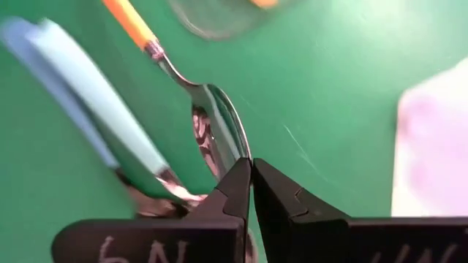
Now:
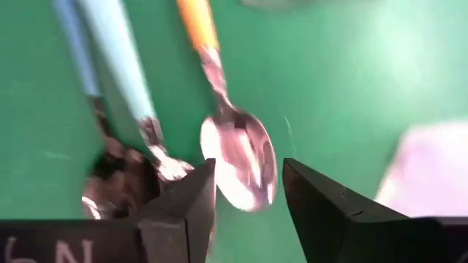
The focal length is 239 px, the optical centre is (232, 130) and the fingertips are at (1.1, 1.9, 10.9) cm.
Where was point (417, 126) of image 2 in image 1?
[412, 86]
